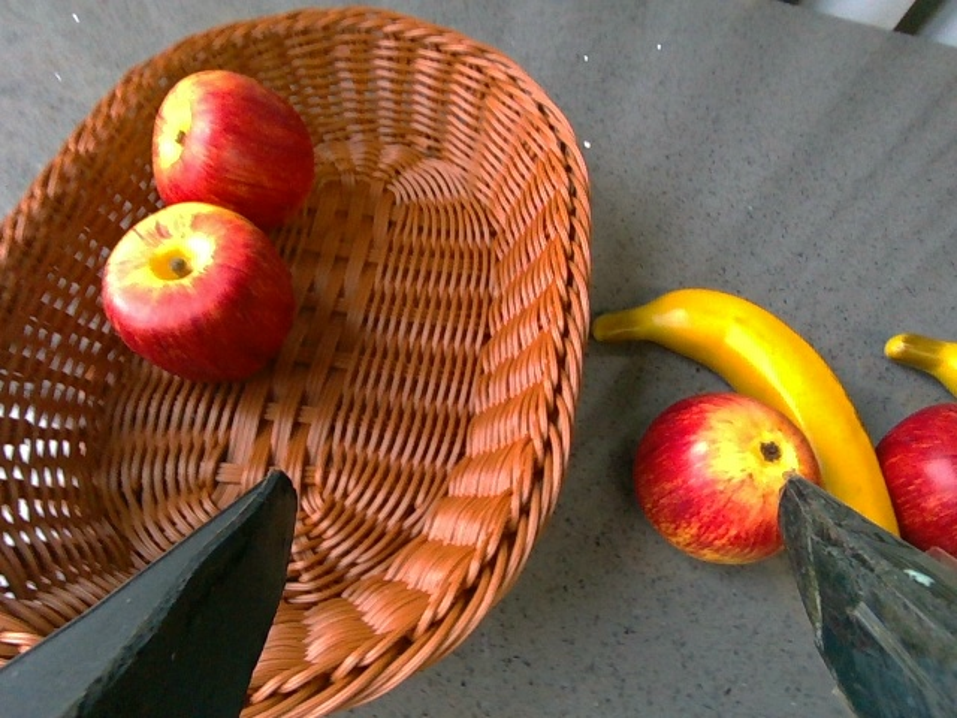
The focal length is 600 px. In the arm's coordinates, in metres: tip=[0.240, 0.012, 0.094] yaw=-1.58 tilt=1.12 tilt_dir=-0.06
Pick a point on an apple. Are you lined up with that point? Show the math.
Apple: at (198, 283)
Spot straight below the gripper: (459, 617)
Offset right in the picture ~ -0.105 m
Offset up in the picture ~ 0.113 m
Picture right, in the arm's axes = (cos(yaw), sin(yaw)) = (cos(-1.58), sin(-1.58)) = (-0.009, -1.000)
Picture up, in the arm's axes = (-sin(yaw), cos(yaw)) = (1.000, -0.009)
Move = offset right * picture right + offset up * picture up = -0.105 * (-0.009, -1.000) + 0.113 * (1.000, -0.009) = (0.114, 0.104) m
Target = tip + move = (0.240, 0.012) + (0.114, 0.104) = (0.354, 0.116) m
Distance to move = sqrt(0.114**2 + 0.104**2) = 0.154 m
Lined up (within 0.02 m)? 0.154 >= 0.02, so no
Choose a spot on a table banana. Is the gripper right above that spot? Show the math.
Table banana: at (719, 329)
Spot straight below the gripper: (459, 617)
Offset right in the picture ~ 0.132 m
Offset up in the picture ~ 0.148 m
Picture right, in the arm's axes = (cos(yaw), sin(yaw)) = (cos(-1.58), sin(-1.58)) = (-0.009, -1.000)
Picture up, in the arm's axes = (-sin(yaw), cos(yaw)) = (1.000, -0.009)
Move = offset right * picture right + offset up * picture up = 0.132 * (-0.009, -1.000) + 0.148 * (1.000, -0.009) = (0.147, -0.133) m
Target = tip + move = (0.240, 0.012) + (0.147, -0.133) = (0.387, -0.121) m
Distance to move = sqrt(0.147**2 + (-0.133)**2) = 0.198 m
Lined up (within 0.02 m)? 0.198 >= 0.02, so no
